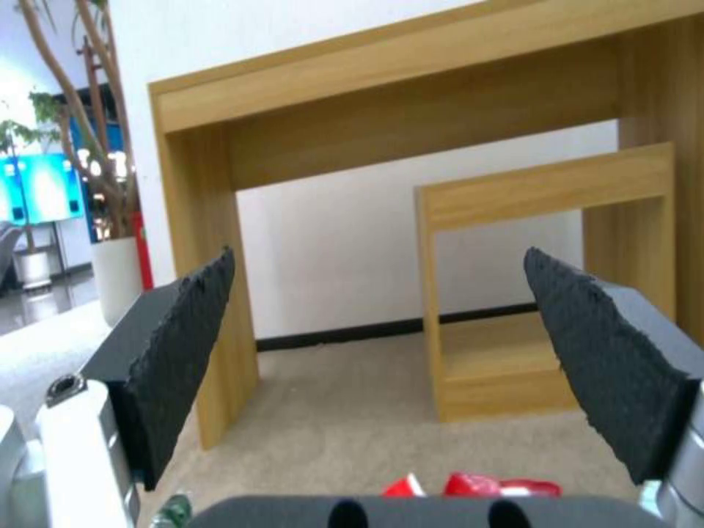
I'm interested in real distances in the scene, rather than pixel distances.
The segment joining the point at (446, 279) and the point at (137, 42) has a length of 151.7 centimetres.
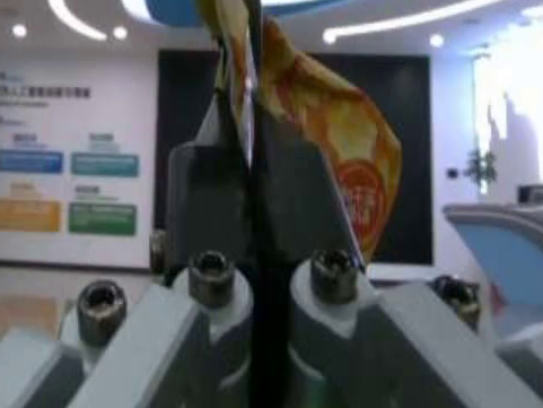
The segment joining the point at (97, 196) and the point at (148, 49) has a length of 171.2 centimetres.
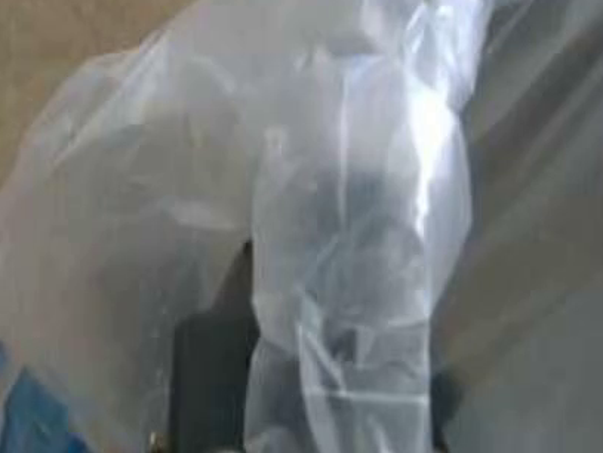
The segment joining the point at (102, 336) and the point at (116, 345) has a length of 0.4 centimetres.
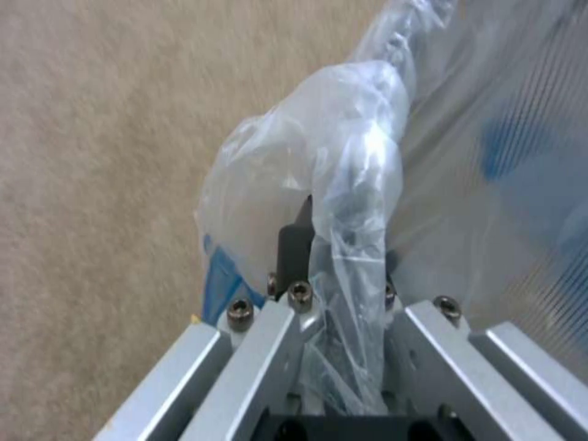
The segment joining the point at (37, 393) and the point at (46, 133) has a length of 24.4 centimetres.
